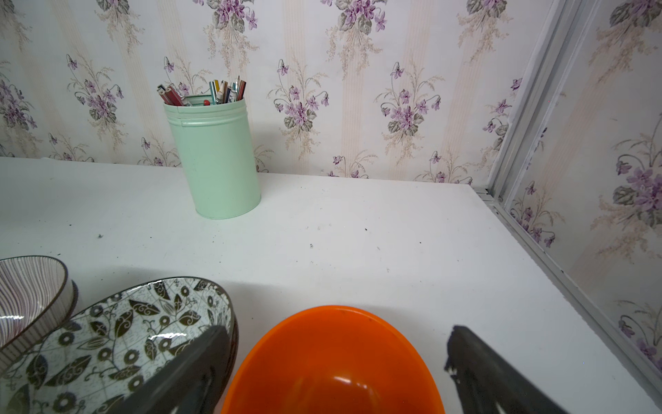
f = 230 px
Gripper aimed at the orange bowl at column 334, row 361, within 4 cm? No
